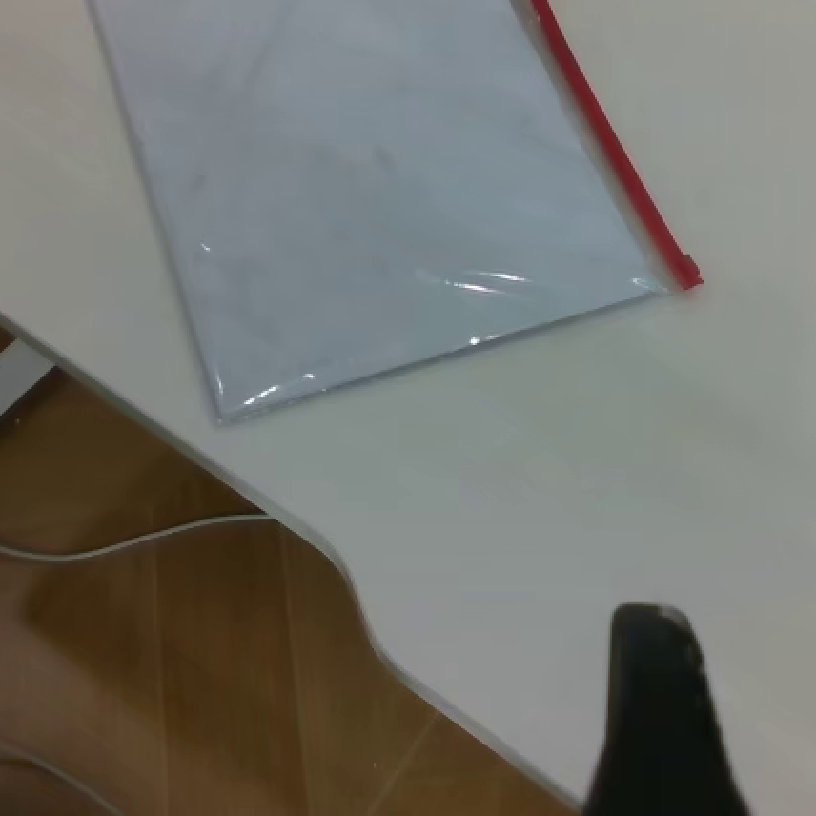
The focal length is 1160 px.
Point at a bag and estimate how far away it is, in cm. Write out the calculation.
Pixel: (363, 147)
Edge pixels: (144, 186), (574, 59)
Size in pixels = √((574 - 144)² + (186 - 59)²) = 448 px
True size ≈ 23.6 cm
Depth = focal length × true size / size in pixels = 1160 × 23.6 / 448 = 61.1 cm
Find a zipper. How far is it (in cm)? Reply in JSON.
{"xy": [593, 121], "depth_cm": 60.8}
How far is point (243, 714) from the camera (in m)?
1.326
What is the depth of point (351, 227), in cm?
57.0
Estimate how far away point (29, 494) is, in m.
1.444
